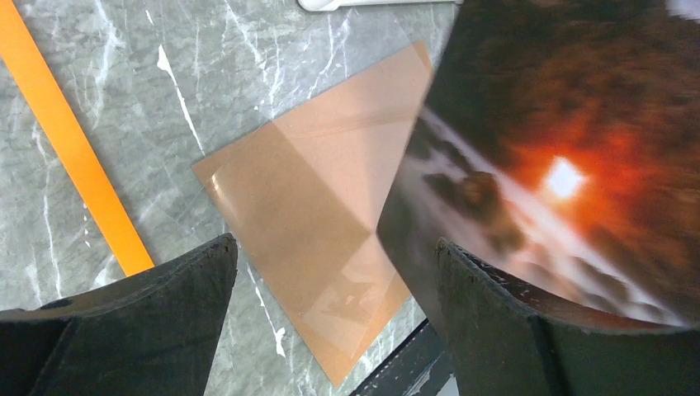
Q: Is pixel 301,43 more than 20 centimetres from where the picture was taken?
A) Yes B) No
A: A
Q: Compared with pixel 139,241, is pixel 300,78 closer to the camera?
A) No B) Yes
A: A
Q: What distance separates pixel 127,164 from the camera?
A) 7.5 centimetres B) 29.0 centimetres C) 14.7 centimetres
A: B
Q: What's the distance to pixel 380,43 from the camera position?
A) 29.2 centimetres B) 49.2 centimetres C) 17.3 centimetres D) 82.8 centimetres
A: B
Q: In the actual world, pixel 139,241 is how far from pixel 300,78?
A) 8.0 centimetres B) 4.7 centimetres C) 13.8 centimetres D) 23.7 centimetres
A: D
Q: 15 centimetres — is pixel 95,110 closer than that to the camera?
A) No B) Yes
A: A
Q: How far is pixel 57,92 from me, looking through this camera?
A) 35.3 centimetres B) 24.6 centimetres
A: B
